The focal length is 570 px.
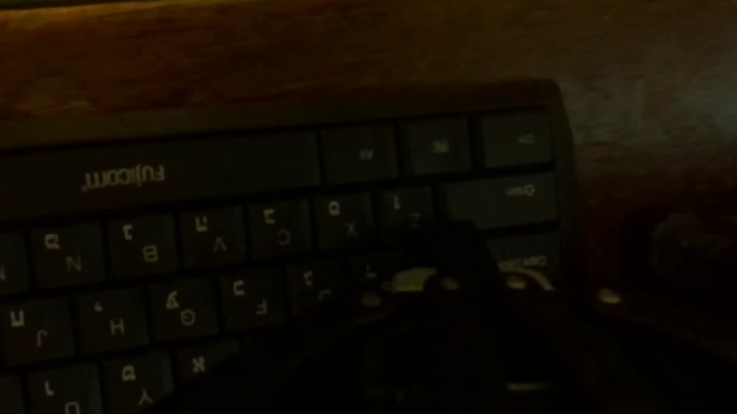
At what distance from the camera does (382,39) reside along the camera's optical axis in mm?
183

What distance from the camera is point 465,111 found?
7.23 inches

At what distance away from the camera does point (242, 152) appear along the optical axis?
16.2 cm

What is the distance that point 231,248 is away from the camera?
162 mm

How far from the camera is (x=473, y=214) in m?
0.179

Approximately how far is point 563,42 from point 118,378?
17.5cm

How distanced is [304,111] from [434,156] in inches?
1.67

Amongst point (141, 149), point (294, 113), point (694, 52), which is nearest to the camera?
point (141, 149)

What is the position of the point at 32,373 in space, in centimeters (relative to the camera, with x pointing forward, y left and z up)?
(15.2, 9.0, -4.5)

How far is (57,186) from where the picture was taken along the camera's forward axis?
150mm

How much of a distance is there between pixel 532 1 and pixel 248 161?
110 mm

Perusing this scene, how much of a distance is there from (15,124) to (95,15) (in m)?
0.040

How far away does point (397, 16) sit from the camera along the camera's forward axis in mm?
183

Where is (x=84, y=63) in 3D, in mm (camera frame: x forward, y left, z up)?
(165, 85, 43)

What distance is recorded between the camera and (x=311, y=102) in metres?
0.179

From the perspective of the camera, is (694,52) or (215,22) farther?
(694,52)

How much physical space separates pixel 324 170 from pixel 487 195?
5.2 cm

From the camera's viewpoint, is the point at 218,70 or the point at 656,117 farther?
the point at 656,117

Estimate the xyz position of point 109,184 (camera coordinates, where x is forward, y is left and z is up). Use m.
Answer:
(0.153, 0.071, 0.006)

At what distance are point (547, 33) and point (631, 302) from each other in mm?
108

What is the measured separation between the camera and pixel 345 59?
18.1 cm

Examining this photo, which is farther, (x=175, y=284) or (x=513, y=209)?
(x=513, y=209)

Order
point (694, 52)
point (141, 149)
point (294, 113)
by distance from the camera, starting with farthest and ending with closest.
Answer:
1. point (694, 52)
2. point (294, 113)
3. point (141, 149)
